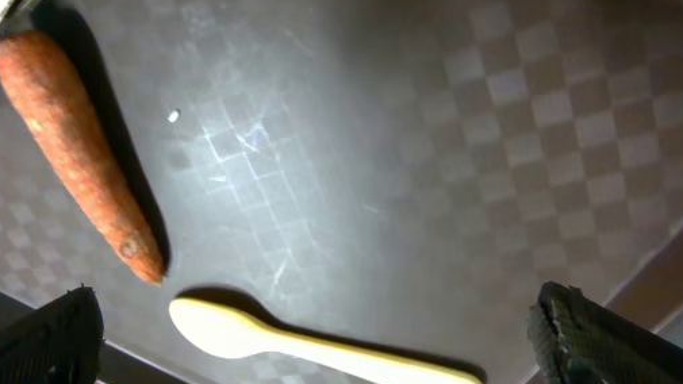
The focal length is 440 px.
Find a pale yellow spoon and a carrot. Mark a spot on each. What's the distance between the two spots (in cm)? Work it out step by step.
Pale yellow spoon: at (229, 334), depth ≈ 22.2 cm
Carrot: at (39, 79), depth ≈ 16.5 cm
Gap across the image ≈ 13.4 cm
Depth gap = 22.2 - 16.5 = 5.7 cm
Distance = sqrt(gap across the image^2 + depth gap^2) = sqrt(13.4^2 + 5.7^2) = 14.6 cm
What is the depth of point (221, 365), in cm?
24.2
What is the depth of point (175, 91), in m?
0.182
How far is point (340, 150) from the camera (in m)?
0.179
